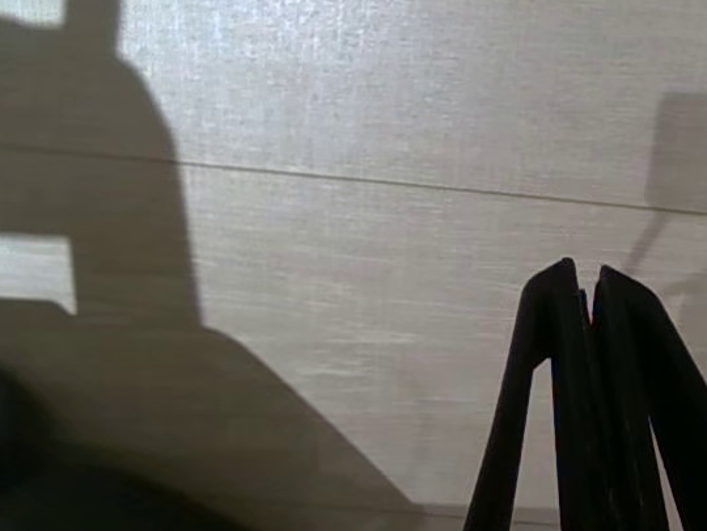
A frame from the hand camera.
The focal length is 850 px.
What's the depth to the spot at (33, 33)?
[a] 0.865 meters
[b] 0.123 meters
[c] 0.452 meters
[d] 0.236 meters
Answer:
[c]
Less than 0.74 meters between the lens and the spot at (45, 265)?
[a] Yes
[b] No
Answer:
[a]
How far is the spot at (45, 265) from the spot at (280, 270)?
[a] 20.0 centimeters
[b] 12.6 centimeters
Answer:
[b]
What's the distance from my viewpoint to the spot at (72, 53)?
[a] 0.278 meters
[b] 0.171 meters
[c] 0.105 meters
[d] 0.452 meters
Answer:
[d]
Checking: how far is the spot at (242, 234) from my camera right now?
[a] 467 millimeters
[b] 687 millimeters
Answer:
[a]
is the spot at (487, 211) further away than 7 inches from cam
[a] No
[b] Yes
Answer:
[b]
